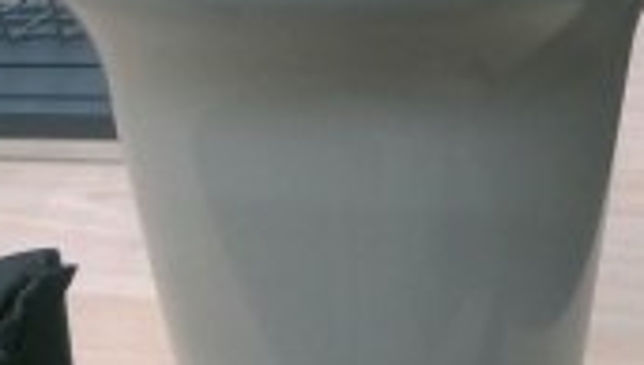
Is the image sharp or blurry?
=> Blurry
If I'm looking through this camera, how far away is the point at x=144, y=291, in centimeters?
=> 29.3 cm
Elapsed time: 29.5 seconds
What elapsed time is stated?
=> 29.5 seconds
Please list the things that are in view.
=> A large grey-white tapered vessel, a dark object at the lower left, and a blue-grey item at the upper left are seen on a light wood-grain surface.
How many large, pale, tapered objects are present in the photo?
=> One
